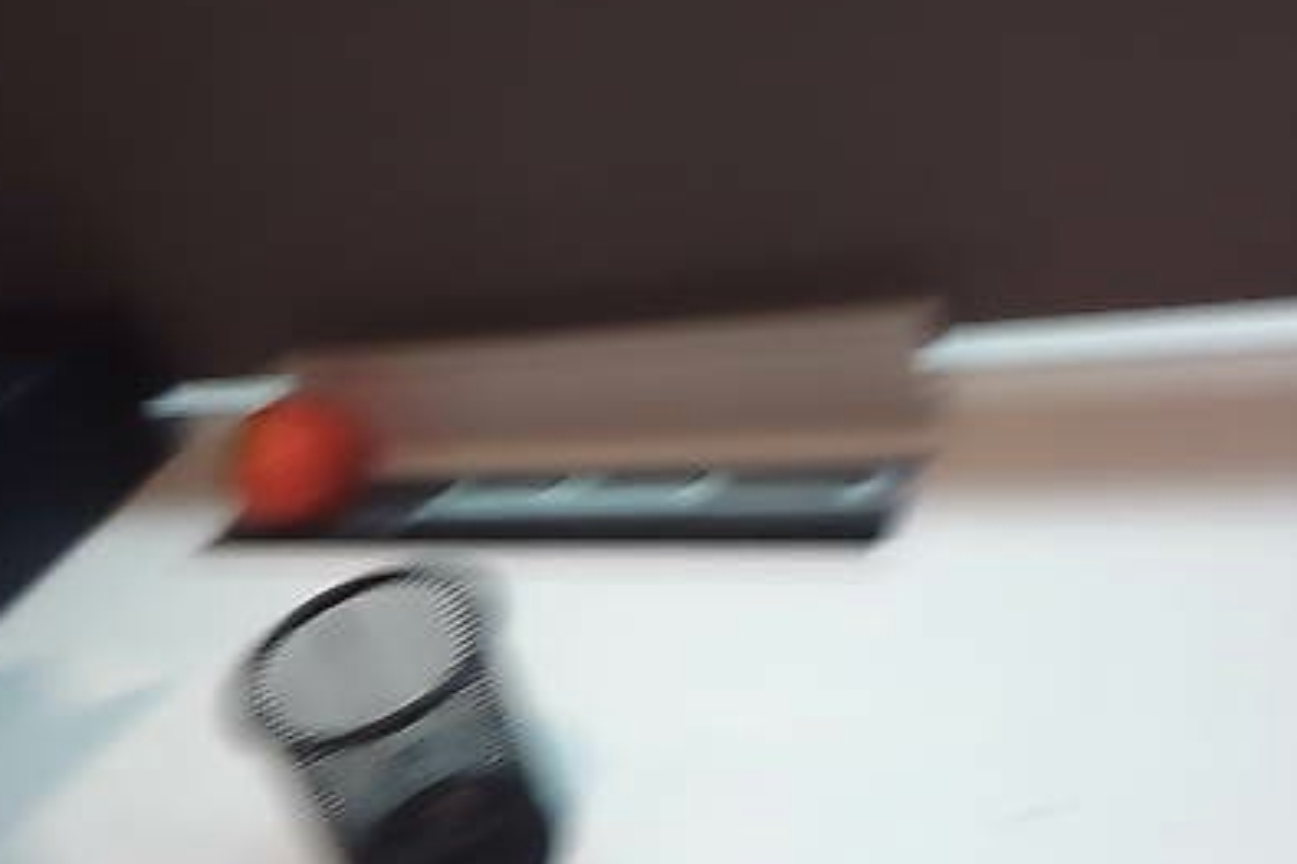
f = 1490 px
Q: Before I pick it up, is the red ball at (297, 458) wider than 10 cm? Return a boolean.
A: False
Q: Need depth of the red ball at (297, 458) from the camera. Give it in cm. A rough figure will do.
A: The z-distance from the camera to the red ball at (297, 458) is 76 cm.
